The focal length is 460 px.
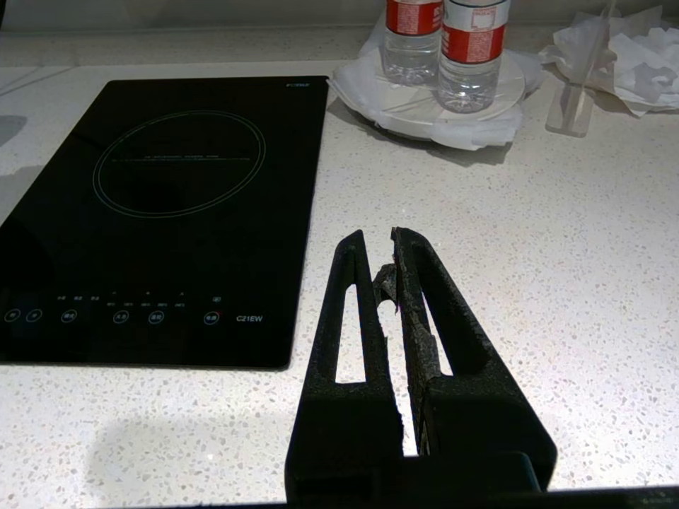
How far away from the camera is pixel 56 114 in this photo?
0.601 meters

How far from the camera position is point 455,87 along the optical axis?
487 millimetres

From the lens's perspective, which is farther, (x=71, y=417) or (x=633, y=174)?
(x=633, y=174)

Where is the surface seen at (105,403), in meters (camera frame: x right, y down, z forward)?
(-0.172, 0.110, 0.339)

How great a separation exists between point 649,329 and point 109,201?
0.515 metres

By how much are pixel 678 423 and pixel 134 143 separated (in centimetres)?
58.7

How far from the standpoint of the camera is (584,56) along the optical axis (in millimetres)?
559

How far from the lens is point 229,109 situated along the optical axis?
579 millimetres

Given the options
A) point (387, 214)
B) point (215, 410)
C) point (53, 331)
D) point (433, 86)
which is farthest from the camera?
point (433, 86)

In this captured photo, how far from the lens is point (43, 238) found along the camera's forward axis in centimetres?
45.0

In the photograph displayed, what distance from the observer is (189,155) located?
0.521 meters

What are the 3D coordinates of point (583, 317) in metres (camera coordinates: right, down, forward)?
(0.198, 0.051, 0.363)

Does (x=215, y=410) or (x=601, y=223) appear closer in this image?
(x=215, y=410)

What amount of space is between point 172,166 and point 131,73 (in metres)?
0.239

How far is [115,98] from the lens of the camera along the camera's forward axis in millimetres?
611

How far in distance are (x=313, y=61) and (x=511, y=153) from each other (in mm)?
311

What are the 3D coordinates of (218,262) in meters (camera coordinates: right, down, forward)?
(-0.110, 0.007, 0.415)

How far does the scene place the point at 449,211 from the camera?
446mm

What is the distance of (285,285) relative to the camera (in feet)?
1.293

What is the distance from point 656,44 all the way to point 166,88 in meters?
0.623

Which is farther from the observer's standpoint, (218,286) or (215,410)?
(218,286)

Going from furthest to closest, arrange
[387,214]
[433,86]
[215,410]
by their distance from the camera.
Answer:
1. [433,86]
2. [387,214]
3. [215,410]

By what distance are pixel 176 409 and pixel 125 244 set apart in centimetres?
18.2
